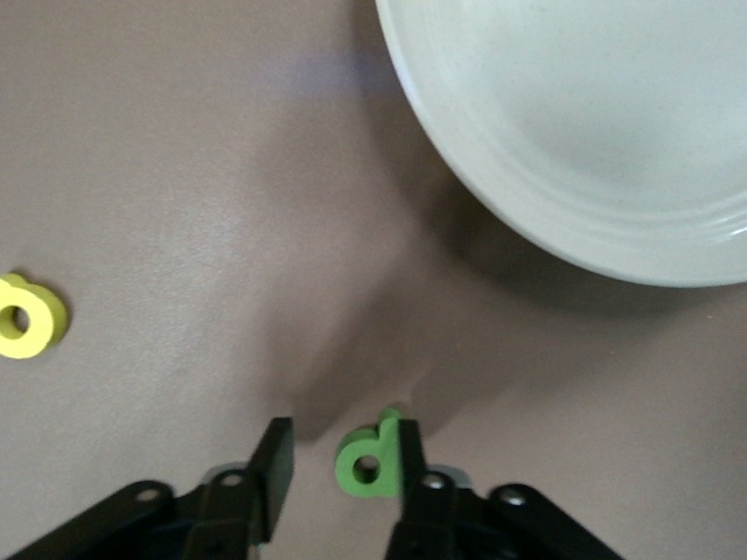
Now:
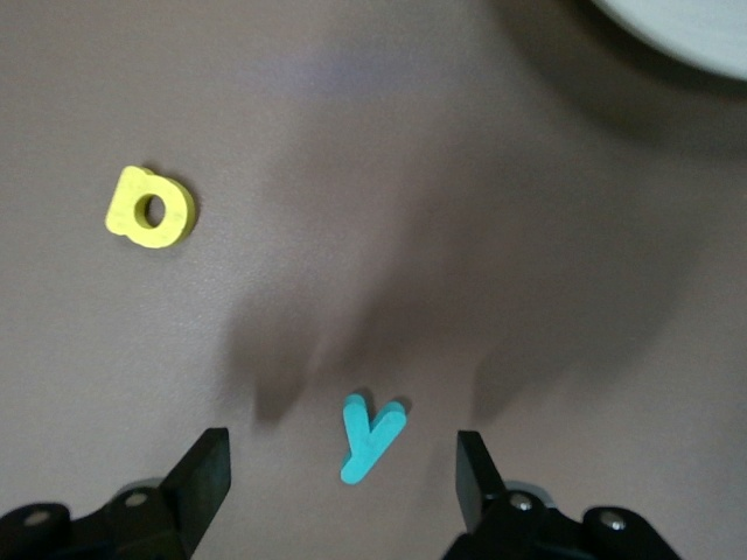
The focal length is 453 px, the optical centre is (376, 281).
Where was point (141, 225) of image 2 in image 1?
[5, 335]
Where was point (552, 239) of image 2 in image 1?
[424, 376]
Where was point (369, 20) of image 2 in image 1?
[254, 153]
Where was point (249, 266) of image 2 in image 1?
[119, 378]
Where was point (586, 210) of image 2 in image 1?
[459, 352]
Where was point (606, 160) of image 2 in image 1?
[481, 307]
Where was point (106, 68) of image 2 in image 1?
out of view
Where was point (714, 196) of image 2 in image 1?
[582, 349]
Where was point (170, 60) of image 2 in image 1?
[47, 171]
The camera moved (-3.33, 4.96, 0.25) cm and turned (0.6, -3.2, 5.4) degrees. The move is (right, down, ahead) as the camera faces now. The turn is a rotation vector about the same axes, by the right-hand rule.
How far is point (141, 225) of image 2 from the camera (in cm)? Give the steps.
Same point in image 1: (5, 335)
Lens distortion: small
With the camera's turn undone = (5, 335) rotated by (-0.6, 3.2, -5.4) degrees = (51, 370)
Disparity in y = 370 - 225 = 145 px
Pixels from centre = 370 - 281 = 89 px
Depth = (focal length * move down - pixels from centre * move ahead) / disparity = (453 * 4.96 - 89 * 0.25) / 145 = (2246.88 - 22.25) / 145 = 2224.63 / 145 = 15.3 cm
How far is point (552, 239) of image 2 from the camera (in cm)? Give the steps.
Same point in image 1: (424, 376)
Lens distortion: small
With the camera's turn undone = (424, 376) rotated by (-0.6, 3.2, -5.4) degrees = (459, 376)
Disparity in y = 376 - 239 = 137 px
Pixels from centre = 376 - 281 = 95 px
Depth = (focal length * move down - pixels from centre * move ahead) / disparity = (453 * 4.96 - 95 * 0.25) / 137 = (2246.88 - 23.75) / 137 = 2223.13 / 137 = 16.2 cm
